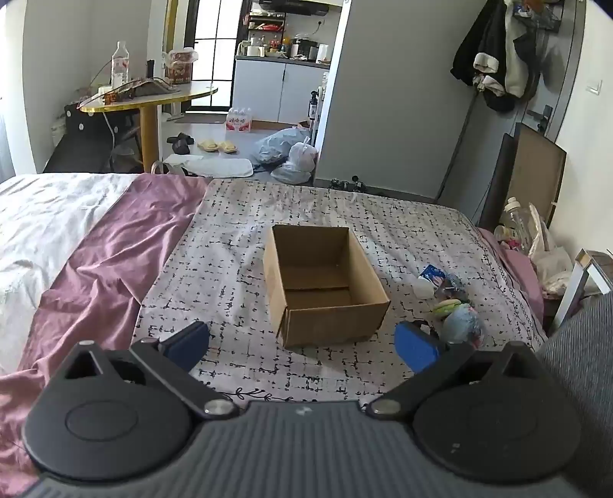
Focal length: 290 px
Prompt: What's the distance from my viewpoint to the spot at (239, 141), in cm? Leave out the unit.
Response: 229

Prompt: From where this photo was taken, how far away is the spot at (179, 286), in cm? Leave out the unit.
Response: 49

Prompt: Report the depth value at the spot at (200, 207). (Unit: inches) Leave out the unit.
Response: 29

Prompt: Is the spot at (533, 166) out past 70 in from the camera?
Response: nope

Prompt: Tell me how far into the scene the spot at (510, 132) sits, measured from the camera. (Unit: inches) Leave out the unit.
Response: 45

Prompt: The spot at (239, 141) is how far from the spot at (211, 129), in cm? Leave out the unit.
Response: 48

